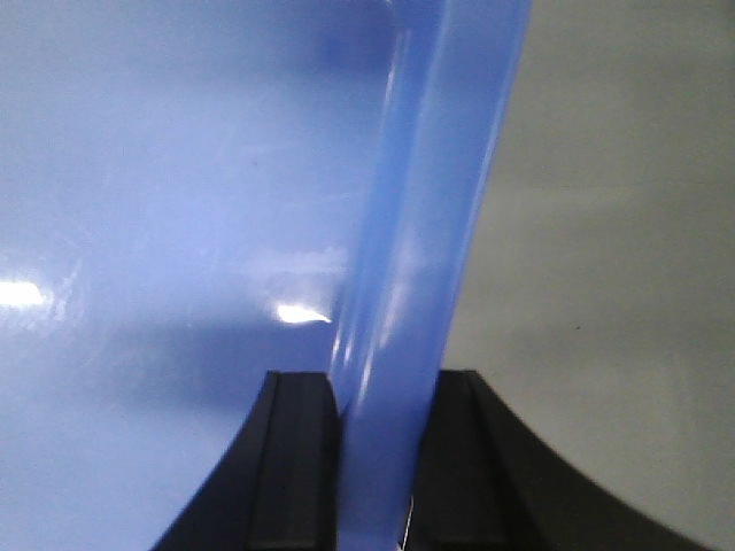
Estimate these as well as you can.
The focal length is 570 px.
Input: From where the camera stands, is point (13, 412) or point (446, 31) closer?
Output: point (446, 31)
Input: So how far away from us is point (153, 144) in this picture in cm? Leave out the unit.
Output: 15.2
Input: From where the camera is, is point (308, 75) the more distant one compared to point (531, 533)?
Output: Yes
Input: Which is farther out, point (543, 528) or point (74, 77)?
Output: point (74, 77)
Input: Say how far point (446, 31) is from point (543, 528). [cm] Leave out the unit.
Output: 7.6
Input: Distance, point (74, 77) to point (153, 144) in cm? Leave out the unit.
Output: 2.5
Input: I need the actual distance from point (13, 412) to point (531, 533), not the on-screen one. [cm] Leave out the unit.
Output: 14.6
